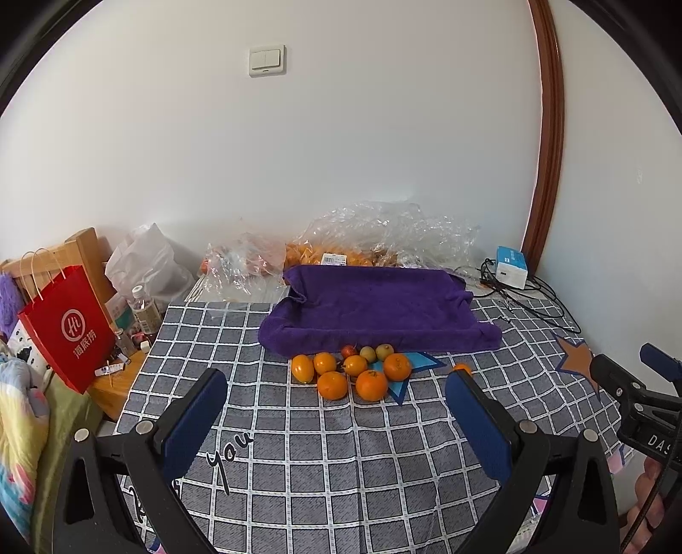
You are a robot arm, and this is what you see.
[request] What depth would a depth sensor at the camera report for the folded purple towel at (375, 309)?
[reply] About 48.4 centimetres.
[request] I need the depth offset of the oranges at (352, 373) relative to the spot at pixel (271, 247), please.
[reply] Approximately -21.7 centimetres.
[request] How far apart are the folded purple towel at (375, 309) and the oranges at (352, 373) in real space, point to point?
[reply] Close to 16.5 centimetres.
